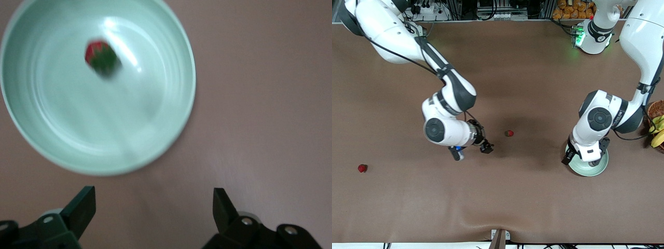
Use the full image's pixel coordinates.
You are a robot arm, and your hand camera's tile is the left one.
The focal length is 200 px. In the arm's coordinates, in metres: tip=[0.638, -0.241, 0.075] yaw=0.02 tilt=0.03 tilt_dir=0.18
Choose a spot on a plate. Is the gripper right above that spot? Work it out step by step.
Plate: pixel (176, 111)
Spot straight below the gripper: (157, 174)
Offset right in the picture ≈ 0.023 m
Offset up in the picture ≈ 0.074 m
Picture right, in the arm's axes = (cos(yaw), sin(yaw)) = (cos(0.02), sin(0.02)) = (1.000, 0.020)
Picture up, in the arm's axes = (-sin(yaw), cos(yaw)) = (-0.020, 1.000)
Move = offset right × picture right + offset up × picture up = 0.023 × (1.000, 0.020) + 0.074 × (-0.020, 1.000) = (0.022, 0.074) m
Goal = tip + move = (0.638, -0.241) + (0.022, 0.074) = (0.660, -0.167) m
Distance to move = √(0.022² + 0.074²) = 0.077 m
Lined up (within 0.02 m)? 0.077 ≥ 0.02, so no
